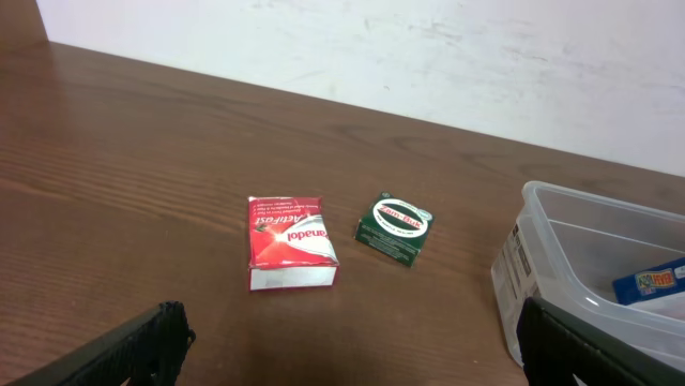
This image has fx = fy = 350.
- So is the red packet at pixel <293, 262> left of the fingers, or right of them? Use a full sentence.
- Horizontally, the red packet at pixel <293, 262> is offset from the gripper to the left.
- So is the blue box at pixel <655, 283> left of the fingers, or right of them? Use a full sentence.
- Horizontally, the blue box at pixel <655, 283> is offset from the gripper to the right.
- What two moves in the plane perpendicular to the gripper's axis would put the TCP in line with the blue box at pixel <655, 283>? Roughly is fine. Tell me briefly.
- Shift 27 centimetres to the right and 13 centimetres down.
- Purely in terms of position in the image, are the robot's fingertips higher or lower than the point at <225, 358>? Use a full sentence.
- In the image, the robot's fingertips appear higher than the point at <225, 358>.
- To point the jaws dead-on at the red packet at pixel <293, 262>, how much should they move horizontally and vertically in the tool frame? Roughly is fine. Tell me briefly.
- Move 4 centimetres to the left and 9 centimetres down.
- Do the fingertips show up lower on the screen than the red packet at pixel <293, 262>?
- Yes.
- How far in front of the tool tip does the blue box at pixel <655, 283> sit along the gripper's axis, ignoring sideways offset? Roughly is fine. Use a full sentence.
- Ignoring sideways offset, the blue box at pixel <655, 283> is ahead of the fingertips along the gripper's axis by 17 centimetres.
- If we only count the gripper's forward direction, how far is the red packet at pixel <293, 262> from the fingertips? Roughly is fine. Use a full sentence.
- Along the tool axis, the red packet at pixel <293, 262> sits beyond the tool tip by 15 centimetres.
